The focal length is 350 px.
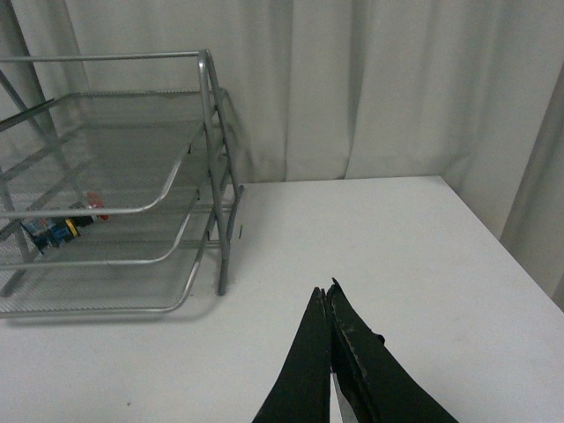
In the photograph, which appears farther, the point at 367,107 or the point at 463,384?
the point at 367,107

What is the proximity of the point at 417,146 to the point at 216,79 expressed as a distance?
38.1cm

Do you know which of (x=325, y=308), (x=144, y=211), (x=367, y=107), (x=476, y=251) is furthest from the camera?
(x=367, y=107)

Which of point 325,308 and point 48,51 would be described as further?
point 48,51

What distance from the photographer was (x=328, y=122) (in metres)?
0.611

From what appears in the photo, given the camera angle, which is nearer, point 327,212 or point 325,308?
point 325,308

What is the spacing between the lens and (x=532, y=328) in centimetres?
38.7

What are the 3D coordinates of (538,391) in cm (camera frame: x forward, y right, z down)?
(32.7, 24.1, 16.6)

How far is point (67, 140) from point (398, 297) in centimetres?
53.0

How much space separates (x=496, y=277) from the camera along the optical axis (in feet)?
1.501

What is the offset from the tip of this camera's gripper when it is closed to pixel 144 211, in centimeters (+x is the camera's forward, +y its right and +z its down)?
(21.1, -13.1, -2.6)

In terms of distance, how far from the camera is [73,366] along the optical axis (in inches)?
14.27

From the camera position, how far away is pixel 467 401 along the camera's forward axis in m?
0.321

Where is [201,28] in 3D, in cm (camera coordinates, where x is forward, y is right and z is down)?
(51.6, -12.0, -27.7)

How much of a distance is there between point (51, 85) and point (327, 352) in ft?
2.119

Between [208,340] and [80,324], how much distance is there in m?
0.156

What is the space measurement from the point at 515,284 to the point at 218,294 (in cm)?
38.1

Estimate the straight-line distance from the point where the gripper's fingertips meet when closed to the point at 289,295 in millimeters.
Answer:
349

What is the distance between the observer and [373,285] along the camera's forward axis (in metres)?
0.453

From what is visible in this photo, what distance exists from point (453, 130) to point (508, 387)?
447 mm

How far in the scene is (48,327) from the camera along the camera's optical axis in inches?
15.93

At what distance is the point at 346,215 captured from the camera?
1.936 ft

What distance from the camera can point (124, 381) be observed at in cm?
34.7

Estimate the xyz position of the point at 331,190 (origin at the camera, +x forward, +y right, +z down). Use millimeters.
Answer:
(661, 92, -47)

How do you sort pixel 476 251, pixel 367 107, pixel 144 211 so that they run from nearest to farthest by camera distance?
pixel 144 211, pixel 476 251, pixel 367 107

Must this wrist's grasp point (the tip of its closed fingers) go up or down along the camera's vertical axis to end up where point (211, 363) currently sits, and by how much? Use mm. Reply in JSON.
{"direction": "down", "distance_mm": 131}

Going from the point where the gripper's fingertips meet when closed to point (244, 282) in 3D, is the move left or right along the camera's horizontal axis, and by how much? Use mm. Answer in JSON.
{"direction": "left", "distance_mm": 58}
